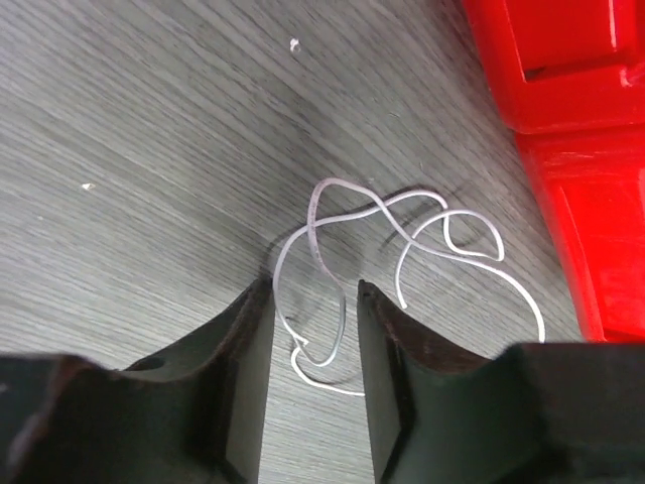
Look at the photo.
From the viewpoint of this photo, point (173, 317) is 15.0 centimetres away.
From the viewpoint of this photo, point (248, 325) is 10.0 centimetres away.
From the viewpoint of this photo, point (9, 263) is 12.5 centimetres away.
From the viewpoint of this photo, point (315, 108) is 11.6 centimetres away.
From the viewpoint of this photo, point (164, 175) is 11.9 centimetres away.
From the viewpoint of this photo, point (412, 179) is 13.7 centimetres away.
